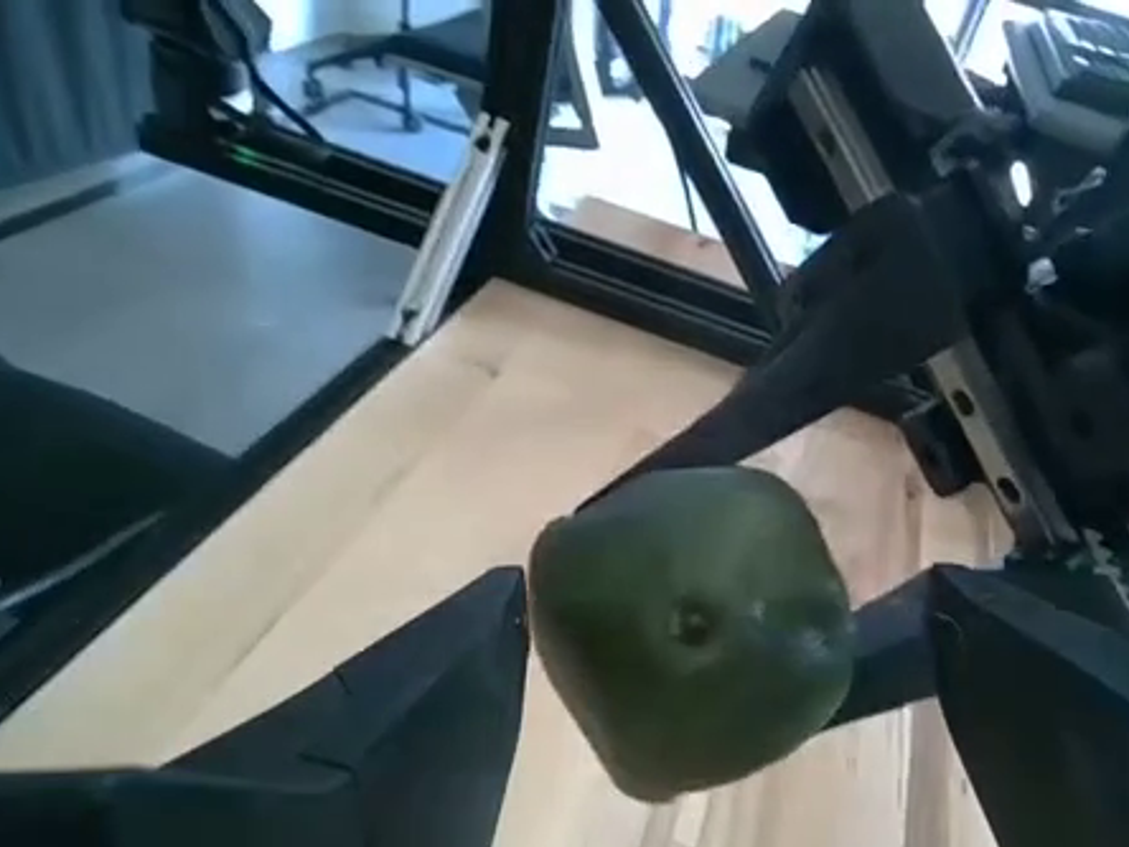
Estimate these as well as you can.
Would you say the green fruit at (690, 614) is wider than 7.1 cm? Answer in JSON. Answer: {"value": false}
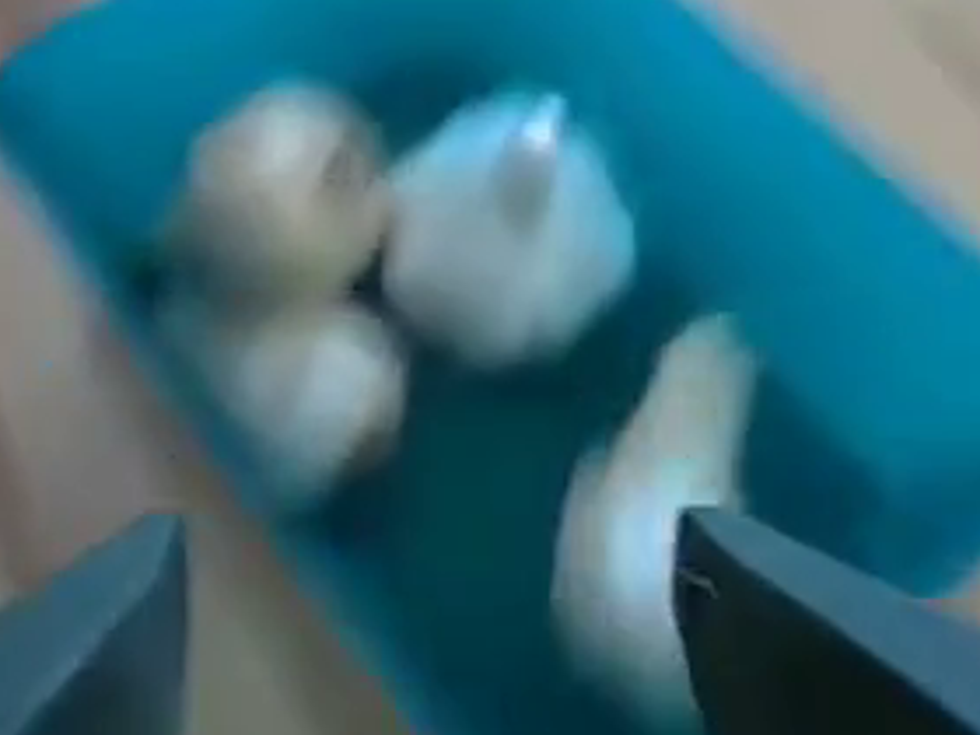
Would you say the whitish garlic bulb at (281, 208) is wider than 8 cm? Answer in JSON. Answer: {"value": false}
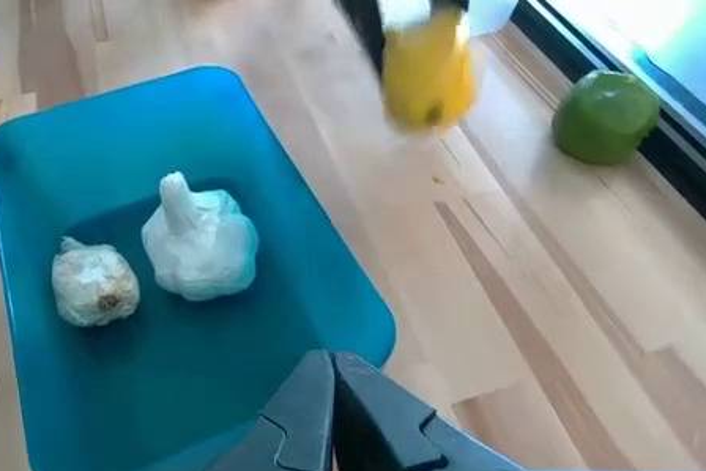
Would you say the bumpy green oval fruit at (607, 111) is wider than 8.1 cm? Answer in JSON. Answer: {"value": false}
